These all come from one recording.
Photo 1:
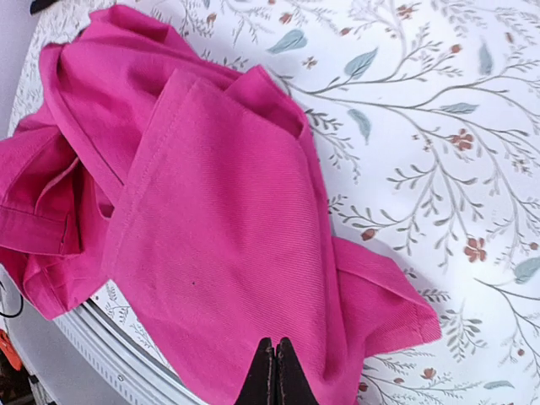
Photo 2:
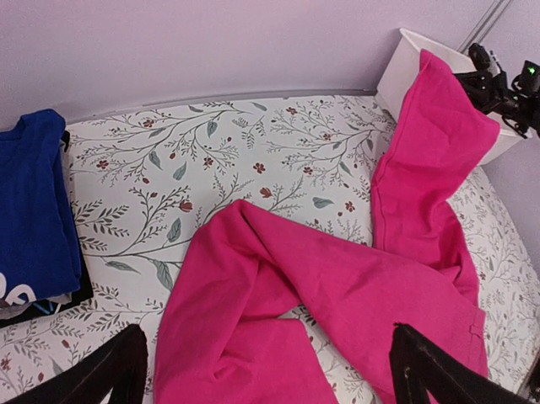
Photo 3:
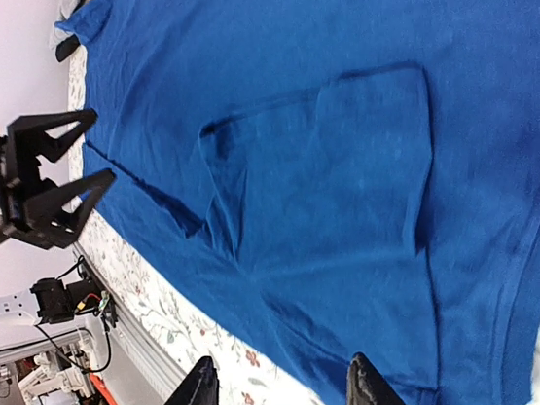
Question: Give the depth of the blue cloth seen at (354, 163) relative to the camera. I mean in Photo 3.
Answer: Approx. 6.9 in.

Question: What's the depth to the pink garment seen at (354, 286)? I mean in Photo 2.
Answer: Approx. 11.5 in.

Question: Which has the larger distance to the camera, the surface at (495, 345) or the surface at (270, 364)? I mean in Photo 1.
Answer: The surface at (495, 345).

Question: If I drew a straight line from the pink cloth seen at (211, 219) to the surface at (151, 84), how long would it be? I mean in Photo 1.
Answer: Approx. 4.5 in.

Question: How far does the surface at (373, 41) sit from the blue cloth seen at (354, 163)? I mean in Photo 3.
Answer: Approx. 2.6 in.

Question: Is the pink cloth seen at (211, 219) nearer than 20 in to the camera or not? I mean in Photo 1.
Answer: Yes.

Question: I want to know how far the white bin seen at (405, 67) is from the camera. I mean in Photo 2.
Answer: Approx. 18.5 in.

